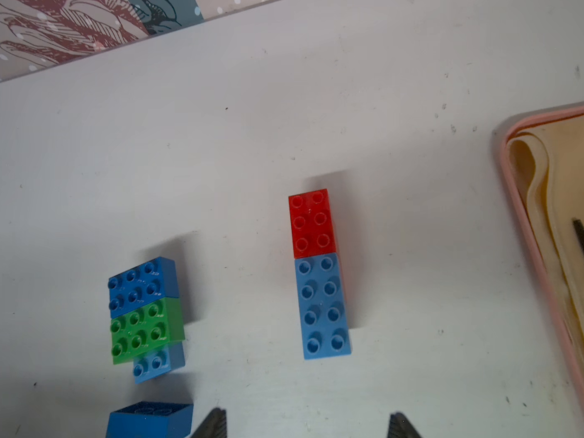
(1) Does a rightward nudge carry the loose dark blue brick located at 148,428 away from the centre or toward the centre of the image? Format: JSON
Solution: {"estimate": "toward the centre"}
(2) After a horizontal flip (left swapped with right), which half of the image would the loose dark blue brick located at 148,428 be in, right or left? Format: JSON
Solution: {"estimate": "right"}
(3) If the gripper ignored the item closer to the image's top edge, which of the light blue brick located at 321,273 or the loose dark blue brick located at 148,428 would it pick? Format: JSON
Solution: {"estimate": "the loose dark blue brick"}
